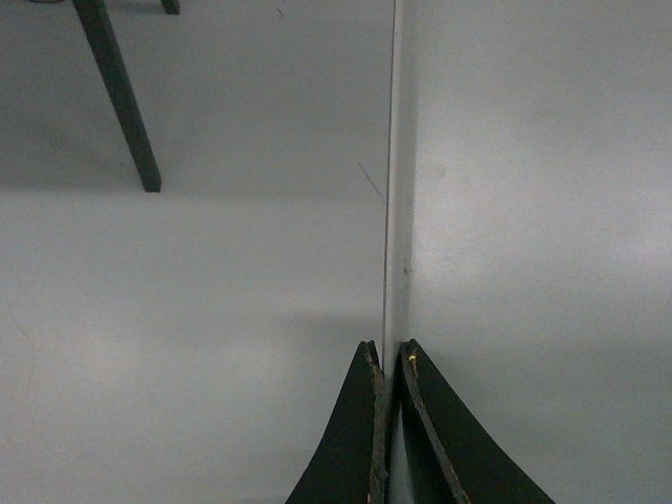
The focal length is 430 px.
(1) Please report the distance between the lens and pixel (645, 210).
Solution: 12.3 cm
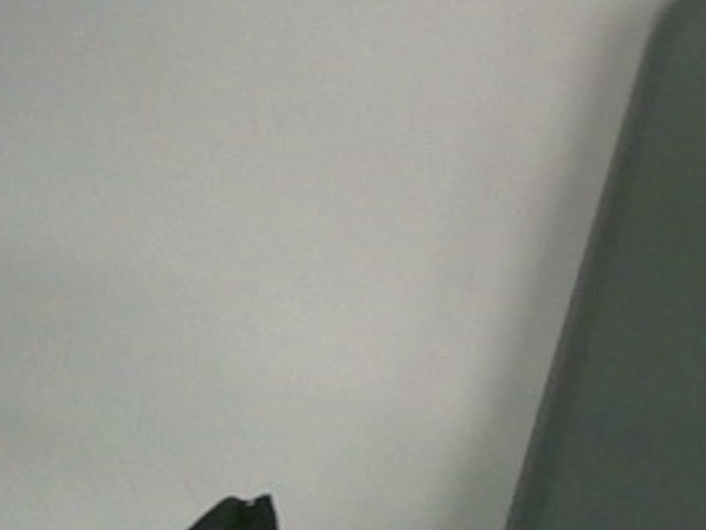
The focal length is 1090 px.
(2) Please report the distance between the lens and pixel (635, 148).
Solution: 24.7 cm
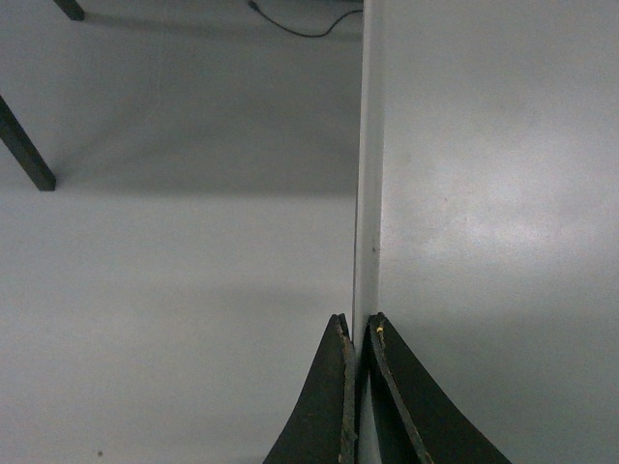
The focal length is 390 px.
(3) Please report the distance between the lens and pixel (548, 145).
Solution: 11.9 cm
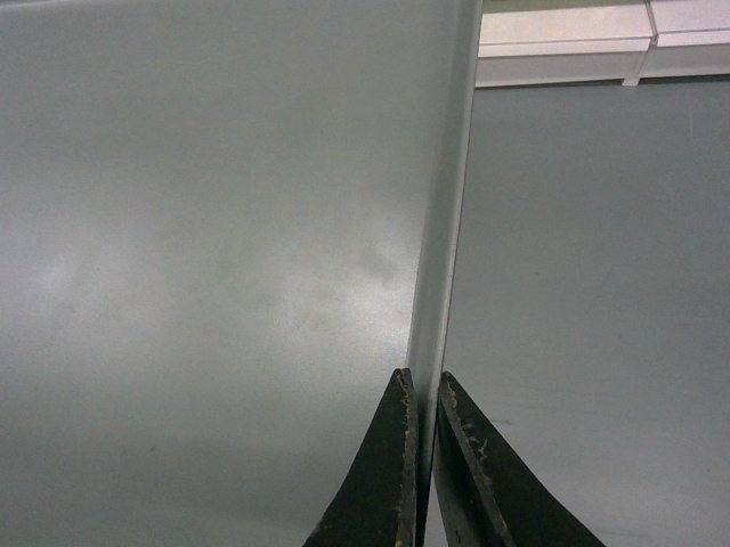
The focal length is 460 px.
(4) Please report the distance between the lens and pixel (49, 32).
Solution: 18.2 cm
